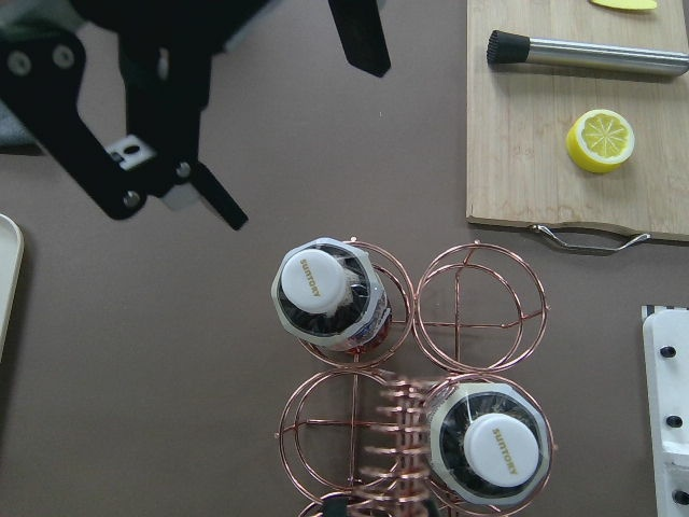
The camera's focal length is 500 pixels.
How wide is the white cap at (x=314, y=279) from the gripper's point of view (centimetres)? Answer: Maybe 3.4 cm.
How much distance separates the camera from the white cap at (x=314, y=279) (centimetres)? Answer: Roughly 26.5 cm from the viewpoint.
